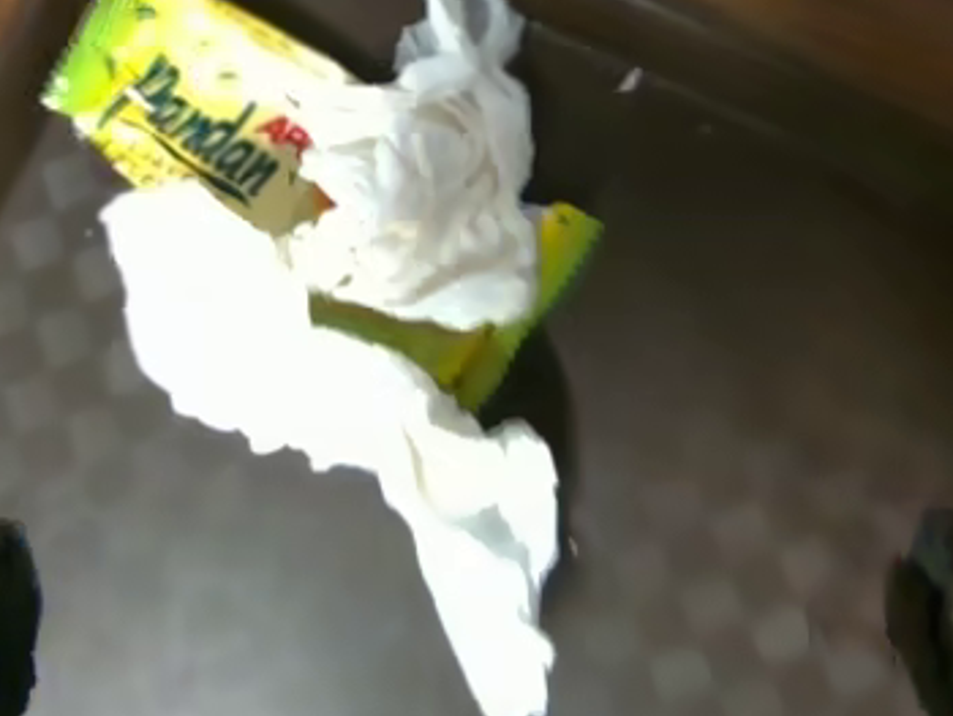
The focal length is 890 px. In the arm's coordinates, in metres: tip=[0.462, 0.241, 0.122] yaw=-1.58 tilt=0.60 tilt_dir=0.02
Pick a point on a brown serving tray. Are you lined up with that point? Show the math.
Brown serving tray: at (856, 319)
Spot straight below the gripper: (460, 511)
Error right in the picture ~ 0.098 m
Error up in the picture ~ 0.045 m
Picture right, in the arm's axes = (cos(yaw), sin(yaw)) = (cos(-1.58), sin(-1.58)) = (-0.009, -1.000)
Picture up, in the arm's axes = (-sin(yaw), cos(yaw)) = (1.000, -0.009)
Move = error right * picture right + error up * picture up = 0.098 * (-0.009, -1.000) + 0.045 * (1.000, -0.009) = (0.044, -0.098) m
Goal = tip + move = (0.462, 0.241) + (0.044, -0.098) = (0.506, 0.143) m
Distance to move = sqrt(0.044**2 + (-0.098)**2) = 0.107 m
Lined up (within 0.02 m)? 0.107 >= 0.02, so no
